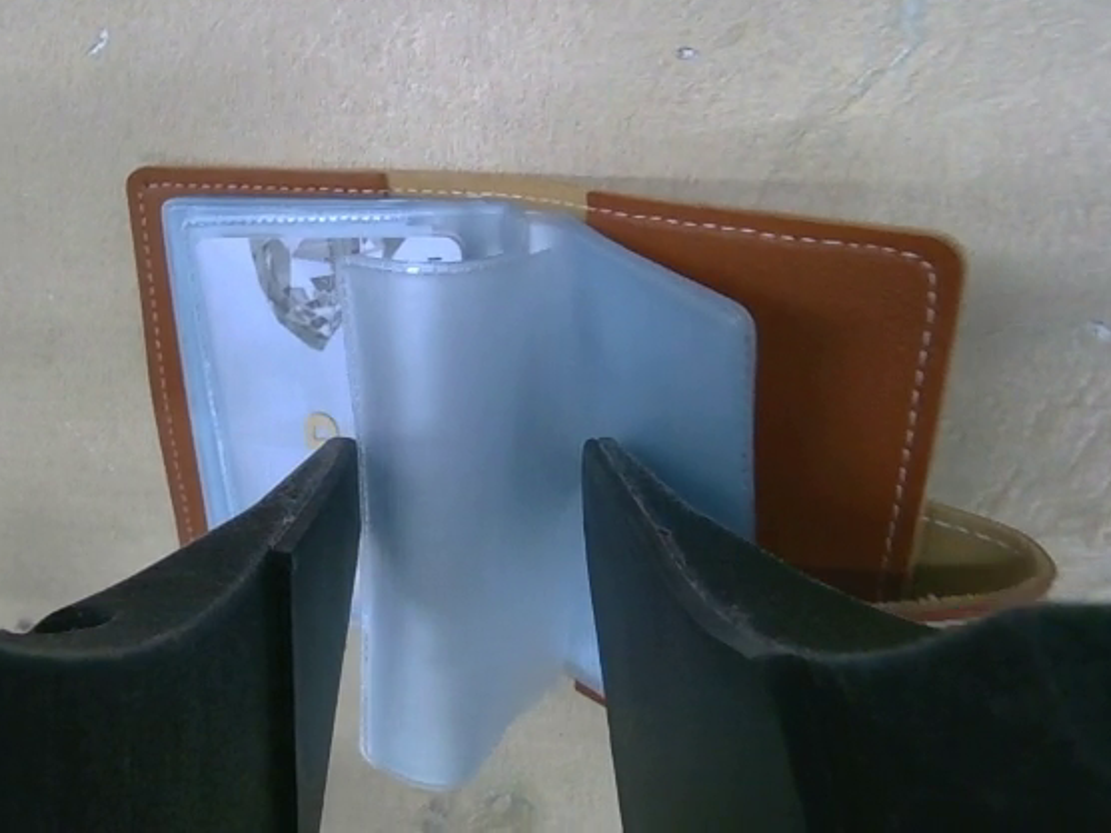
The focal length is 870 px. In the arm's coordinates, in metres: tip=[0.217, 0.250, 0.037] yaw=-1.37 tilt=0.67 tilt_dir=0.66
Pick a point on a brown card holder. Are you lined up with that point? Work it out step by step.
Brown card holder: at (848, 288)
Spot straight below the gripper: (470, 456)
Offset right in the image ≈ 0.057 m
Offset up in the image ≈ 0.032 m
Image right, in the arm's axes = (cos(yaw), sin(yaw)) = (cos(-1.37), sin(-1.37)) = (0.199, -0.980)
Image up, in the arm's axes = (-sin(yaw), cos(yaw)) = (0.980, 0.199)
Move = offset right × image right + offset up × image up = 0.057 × (0.199, -0.980) + 0.032 × (0.980, 0.199) = (0.043, -0.049) m
Target = tip + move = (0.217, 0.250) + (0.043, -0.049) = (0.260, 0.201) m
Distance to move = √(0.043² + (-0.049)²) = 0.065 m
Lined up (within 0.02 m)? 0.065 ≥ 0.02, so no
